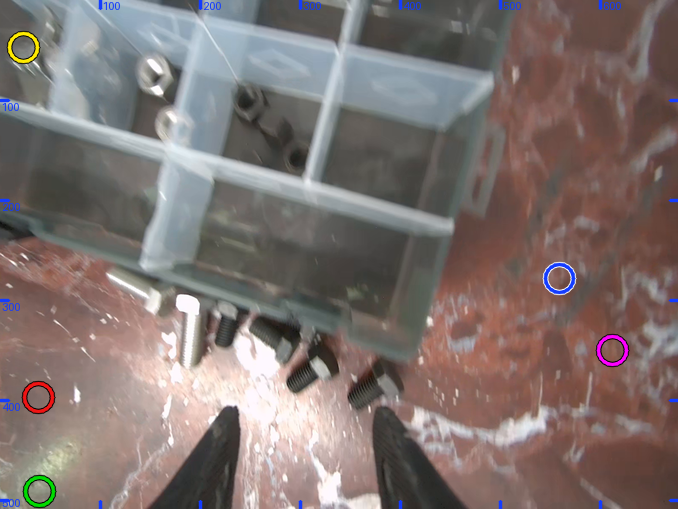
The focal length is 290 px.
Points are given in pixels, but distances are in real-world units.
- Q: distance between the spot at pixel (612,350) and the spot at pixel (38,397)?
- 40.7cm
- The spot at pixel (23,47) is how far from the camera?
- 15.9cm
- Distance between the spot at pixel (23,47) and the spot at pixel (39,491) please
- 30.4cm
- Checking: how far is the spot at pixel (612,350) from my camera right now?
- 20.3cm
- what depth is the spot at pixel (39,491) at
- 19.5cm
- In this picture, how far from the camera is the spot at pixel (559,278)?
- 20.1cm
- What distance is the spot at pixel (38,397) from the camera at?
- 19.5cm
